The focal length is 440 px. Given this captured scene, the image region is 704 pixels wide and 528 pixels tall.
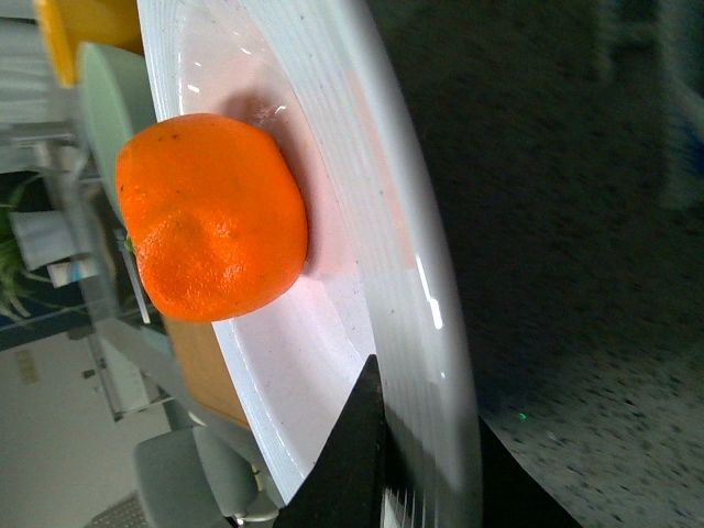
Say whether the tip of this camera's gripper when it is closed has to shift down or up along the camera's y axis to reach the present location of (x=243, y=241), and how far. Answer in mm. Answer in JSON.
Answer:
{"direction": "up", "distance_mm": 31}

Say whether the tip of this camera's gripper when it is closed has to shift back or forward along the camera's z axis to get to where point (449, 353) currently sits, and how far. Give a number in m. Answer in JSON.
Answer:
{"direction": "back", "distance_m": 0.042}

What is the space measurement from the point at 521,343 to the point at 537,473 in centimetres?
5.0

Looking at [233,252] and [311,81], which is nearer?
[311,81]

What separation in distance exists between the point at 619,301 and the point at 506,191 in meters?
0.045

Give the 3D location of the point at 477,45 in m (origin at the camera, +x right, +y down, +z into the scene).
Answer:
(0.037, -0.066, 0.129)

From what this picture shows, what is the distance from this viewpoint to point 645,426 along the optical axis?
0.405 ft

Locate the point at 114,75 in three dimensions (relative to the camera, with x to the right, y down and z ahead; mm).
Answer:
(-135, -110, 246)

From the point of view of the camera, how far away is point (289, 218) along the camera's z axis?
0.457 ft

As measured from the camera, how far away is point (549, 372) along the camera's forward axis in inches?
5.60

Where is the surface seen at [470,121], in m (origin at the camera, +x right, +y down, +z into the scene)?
(0.037, -0.047, 0.138)

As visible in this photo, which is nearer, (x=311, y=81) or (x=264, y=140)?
(x=311, y=81)

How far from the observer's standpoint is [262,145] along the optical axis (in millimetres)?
140

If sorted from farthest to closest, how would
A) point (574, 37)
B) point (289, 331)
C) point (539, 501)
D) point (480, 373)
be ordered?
point (289, 331) > point (480, 373) > point (574, 37) > point (539, 501)

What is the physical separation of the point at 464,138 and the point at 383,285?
92 millimetres

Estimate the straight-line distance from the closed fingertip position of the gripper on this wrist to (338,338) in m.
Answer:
0.067

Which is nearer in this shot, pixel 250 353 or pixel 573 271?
pixel 573 271

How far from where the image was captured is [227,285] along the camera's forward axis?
0.426 ft

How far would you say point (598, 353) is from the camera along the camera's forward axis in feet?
0.420

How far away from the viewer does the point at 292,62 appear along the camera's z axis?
0.225ft

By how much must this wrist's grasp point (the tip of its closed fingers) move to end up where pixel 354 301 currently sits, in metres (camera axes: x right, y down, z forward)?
(-0.007, -0.011, 0.049)

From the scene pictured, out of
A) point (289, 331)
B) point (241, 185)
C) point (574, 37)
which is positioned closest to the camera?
point (574, 37)

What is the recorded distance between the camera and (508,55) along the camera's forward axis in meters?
0.122

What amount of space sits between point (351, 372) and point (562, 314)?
7.5 centimetres

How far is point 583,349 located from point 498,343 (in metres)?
0.029

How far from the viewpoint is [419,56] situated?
0.144 meters
